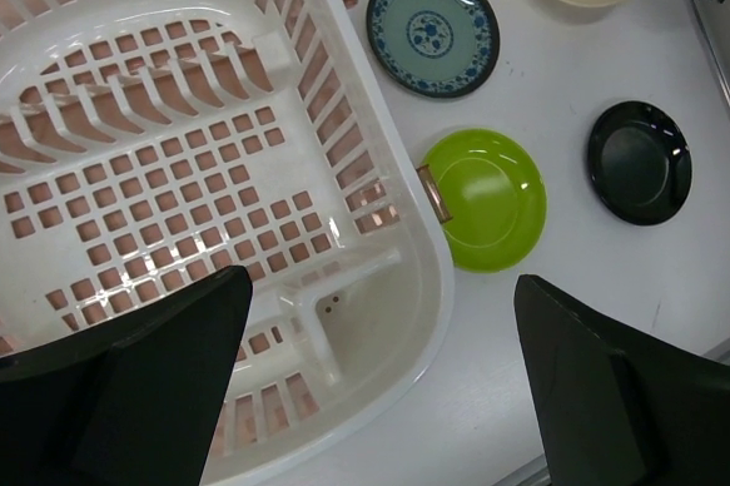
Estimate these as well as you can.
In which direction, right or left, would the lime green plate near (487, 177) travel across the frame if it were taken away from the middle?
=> right
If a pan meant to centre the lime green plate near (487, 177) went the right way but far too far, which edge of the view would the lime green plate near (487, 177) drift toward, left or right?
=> left
